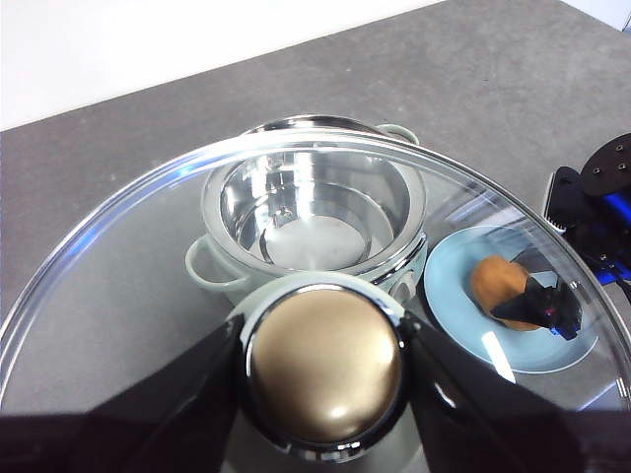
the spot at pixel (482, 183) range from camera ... 183 mm
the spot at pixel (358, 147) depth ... 197 mm
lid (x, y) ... (178, 247)
